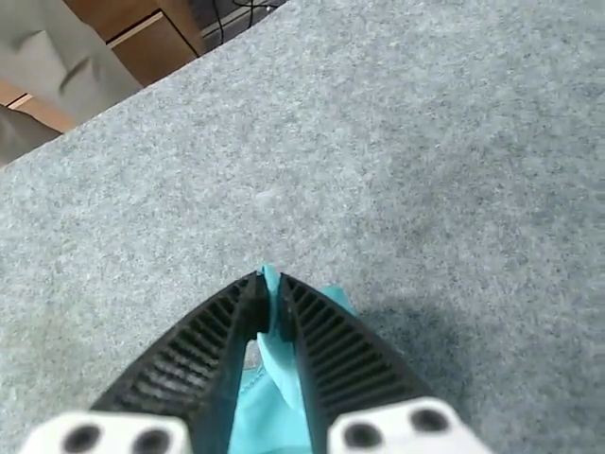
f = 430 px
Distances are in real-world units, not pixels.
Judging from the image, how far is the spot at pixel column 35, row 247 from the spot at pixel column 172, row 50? 0.597 meters
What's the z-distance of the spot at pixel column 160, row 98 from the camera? 0.246 meters
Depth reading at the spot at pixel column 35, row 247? 0.266 meters
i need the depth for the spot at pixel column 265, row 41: 0.235 meters
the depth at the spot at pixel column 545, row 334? 0.181 meters
